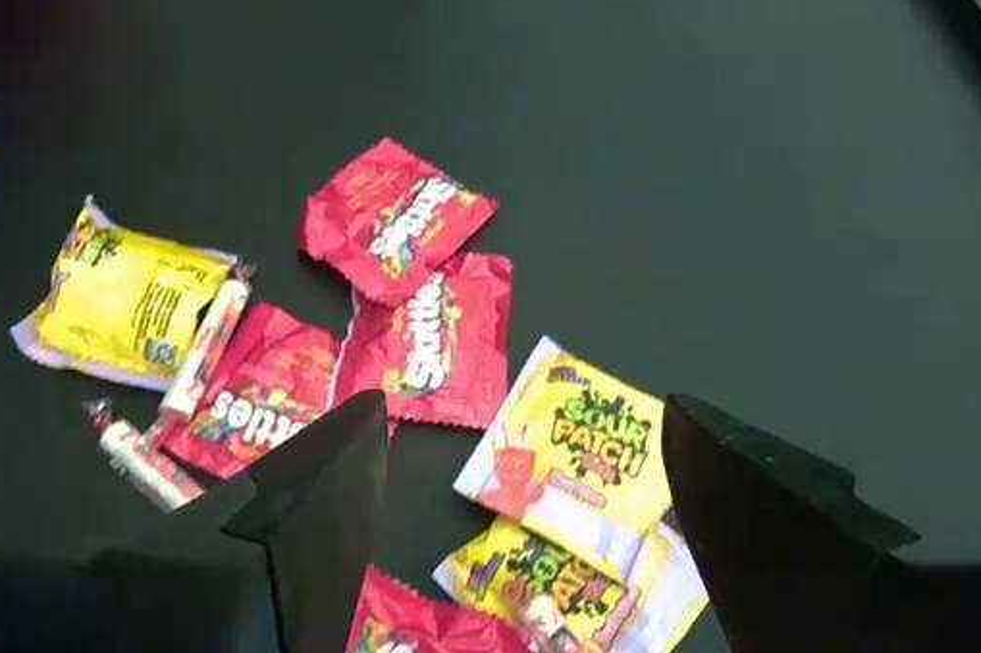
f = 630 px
To center on the red packet at pixel <392, 214>, the arm must translate left.
From the end effector fingertips to the yellow Sour Patch packet at pixel <108, 328> it is 21.5 centimetres.
Depth-wise, along the approach, the red packet at pixel <392, 214> lies in front of the fingers by 19.4 centimetres.
